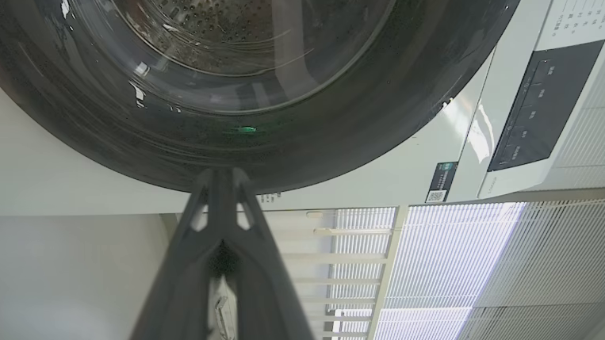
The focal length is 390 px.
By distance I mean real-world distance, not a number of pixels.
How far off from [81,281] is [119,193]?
23.76 inches

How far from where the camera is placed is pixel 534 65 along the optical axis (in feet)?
1.312

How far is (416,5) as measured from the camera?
1.072 feet

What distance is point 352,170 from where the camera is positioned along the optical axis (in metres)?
0.455

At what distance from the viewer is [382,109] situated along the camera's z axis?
0.383m

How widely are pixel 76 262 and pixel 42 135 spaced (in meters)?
0.617

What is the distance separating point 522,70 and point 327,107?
187mm

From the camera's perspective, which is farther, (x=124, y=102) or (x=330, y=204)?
(x=330, y=204)

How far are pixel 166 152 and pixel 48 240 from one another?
0.569m

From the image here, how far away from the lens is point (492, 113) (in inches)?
16.94

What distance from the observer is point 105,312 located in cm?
103.2

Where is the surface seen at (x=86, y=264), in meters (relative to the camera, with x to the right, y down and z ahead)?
(-0.545, 0.248, 0.929)

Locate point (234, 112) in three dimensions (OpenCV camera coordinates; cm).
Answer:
(-7.0, -5.9, 39.5)

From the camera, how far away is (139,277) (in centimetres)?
129.5

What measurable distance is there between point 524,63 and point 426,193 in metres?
0.175

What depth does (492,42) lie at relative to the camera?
1.095 ft

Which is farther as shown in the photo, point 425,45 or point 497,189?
point 497,189

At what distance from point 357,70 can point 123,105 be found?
231 millimetres

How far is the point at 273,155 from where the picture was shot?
40.4 centimetres

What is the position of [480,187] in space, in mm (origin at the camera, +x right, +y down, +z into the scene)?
(204, 18, 503)
